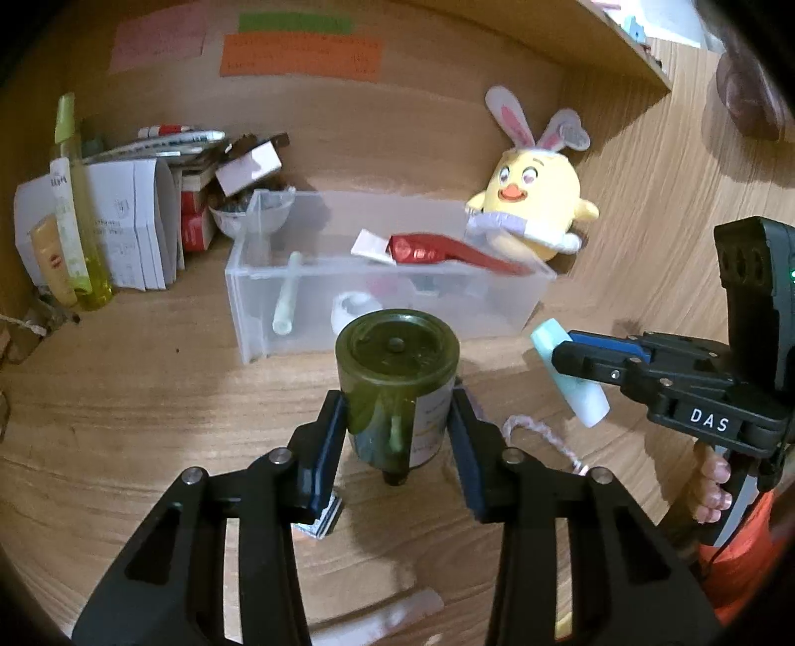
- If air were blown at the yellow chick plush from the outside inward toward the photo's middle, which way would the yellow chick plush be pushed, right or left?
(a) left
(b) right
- (a)
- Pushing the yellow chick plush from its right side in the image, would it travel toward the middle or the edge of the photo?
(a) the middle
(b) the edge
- (a)
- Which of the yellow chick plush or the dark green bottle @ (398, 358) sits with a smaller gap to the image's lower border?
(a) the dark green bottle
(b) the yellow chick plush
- (a)
